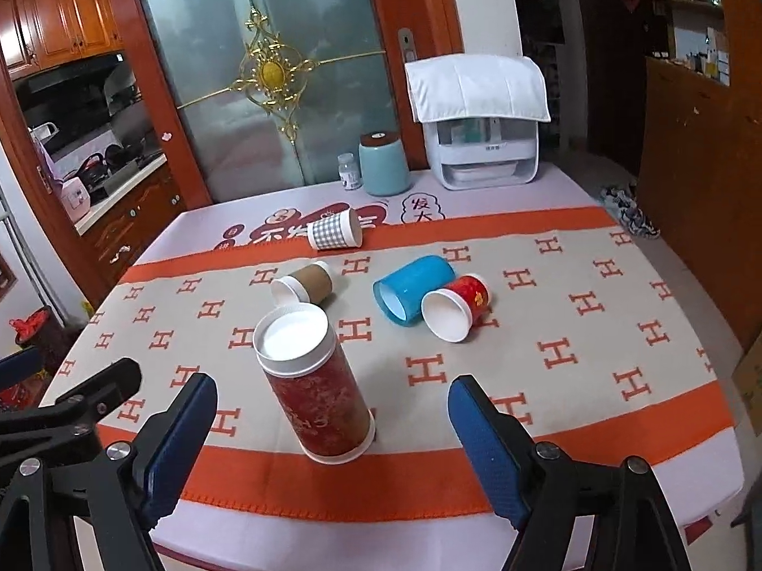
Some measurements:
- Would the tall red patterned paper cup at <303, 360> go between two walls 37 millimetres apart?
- Nope.
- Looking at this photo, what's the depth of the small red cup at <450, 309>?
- Its depth is about 42.4 centimetres.
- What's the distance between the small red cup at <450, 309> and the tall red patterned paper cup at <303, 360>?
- 24.2 centimetres
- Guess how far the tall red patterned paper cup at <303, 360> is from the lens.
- Estimated at 25.7 centimetres.
